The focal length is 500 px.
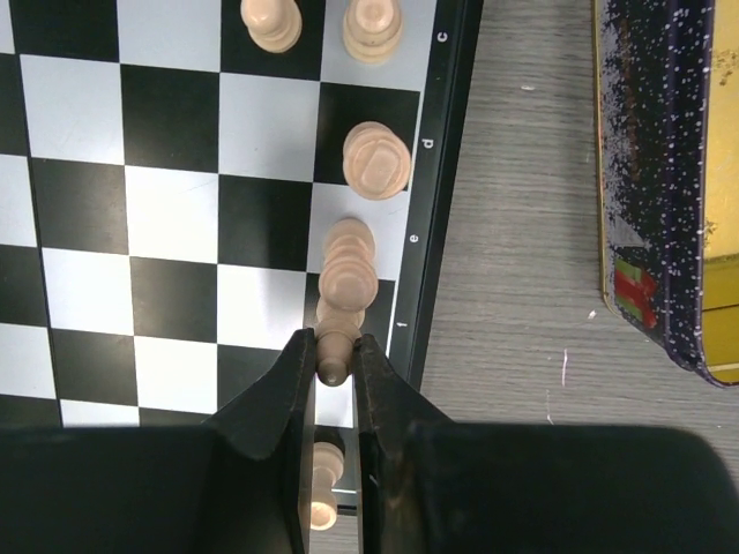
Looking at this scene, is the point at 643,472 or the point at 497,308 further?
the point at 497,308

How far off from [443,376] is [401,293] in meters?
0.051

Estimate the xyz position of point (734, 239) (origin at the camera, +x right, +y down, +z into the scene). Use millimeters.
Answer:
(133, -14, 188)

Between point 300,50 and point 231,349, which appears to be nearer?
point 300,50

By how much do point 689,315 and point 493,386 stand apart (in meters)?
0.085

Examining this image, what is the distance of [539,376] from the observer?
21.0 centimetres

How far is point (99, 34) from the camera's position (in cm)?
14.9

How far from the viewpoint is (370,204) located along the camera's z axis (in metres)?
0.168

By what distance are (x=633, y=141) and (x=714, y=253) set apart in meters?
0.067

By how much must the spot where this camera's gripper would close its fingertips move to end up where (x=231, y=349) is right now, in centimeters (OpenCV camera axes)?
(-4.1, 0.7, 3.6)

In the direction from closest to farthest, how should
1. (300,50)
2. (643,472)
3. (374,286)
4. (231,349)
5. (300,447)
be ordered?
(643,472)
(300,447)
(374,286)
(300,50)
(231,349)

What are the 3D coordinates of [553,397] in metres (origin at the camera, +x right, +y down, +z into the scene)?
(0.077, 0.051, 0.213)

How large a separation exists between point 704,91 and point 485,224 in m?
0.079

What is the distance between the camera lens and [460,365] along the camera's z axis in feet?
0.680

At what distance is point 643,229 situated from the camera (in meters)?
0.159

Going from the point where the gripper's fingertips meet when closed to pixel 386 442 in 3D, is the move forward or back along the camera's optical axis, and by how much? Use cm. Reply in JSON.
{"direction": "back", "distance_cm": 8.1}

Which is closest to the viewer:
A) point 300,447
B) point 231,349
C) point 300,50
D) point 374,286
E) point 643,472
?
point 643,472

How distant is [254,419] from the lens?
80 millimetres

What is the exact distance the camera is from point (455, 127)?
0.162 meters

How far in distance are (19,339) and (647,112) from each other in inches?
8.89

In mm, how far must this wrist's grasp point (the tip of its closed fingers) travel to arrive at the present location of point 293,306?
36

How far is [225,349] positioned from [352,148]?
101 millimetres

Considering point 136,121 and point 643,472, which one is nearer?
point 643,472

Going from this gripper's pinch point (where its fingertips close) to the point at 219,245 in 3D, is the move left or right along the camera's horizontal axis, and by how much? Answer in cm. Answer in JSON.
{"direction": "left", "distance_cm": 4.1}

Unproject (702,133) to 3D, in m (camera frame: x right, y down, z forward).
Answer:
(0.081, -0.035, 0.126)

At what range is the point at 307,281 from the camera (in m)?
0.176

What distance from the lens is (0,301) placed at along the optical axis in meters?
0.176
